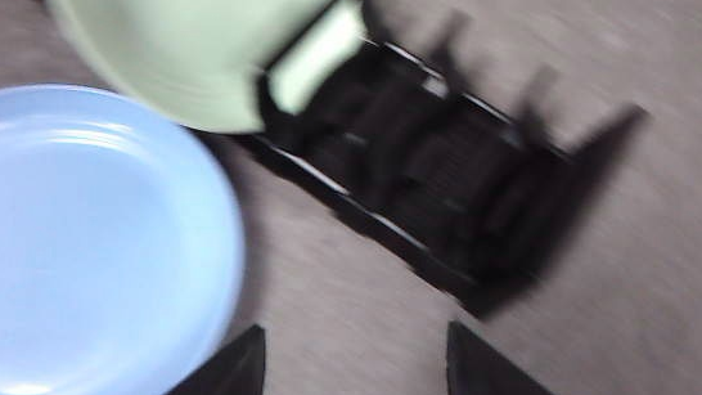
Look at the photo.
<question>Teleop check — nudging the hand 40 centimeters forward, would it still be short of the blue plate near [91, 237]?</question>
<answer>No.</answer>
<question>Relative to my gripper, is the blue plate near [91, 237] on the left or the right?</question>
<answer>Left.</answer>
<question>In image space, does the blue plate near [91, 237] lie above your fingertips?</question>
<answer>Yes.</answer>
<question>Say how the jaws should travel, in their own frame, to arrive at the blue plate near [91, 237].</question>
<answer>Left by 14.1 centimeters, down by 5.7 centimeters and forward by 17.9 centimeters.</answer>
